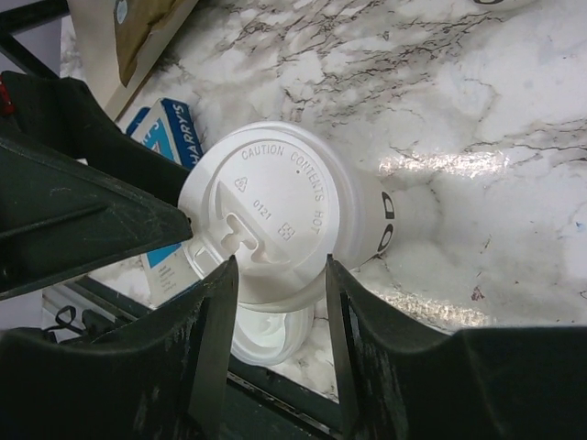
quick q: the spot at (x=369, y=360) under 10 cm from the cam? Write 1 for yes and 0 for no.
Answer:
1
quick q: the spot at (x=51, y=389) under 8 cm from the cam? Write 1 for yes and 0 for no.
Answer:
1
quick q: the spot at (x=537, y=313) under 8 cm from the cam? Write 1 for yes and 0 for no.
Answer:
0
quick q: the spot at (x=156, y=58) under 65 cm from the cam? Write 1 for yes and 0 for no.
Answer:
1
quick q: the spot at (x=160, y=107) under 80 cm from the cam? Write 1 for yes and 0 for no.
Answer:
1
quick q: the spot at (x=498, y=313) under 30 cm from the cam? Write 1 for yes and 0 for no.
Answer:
1
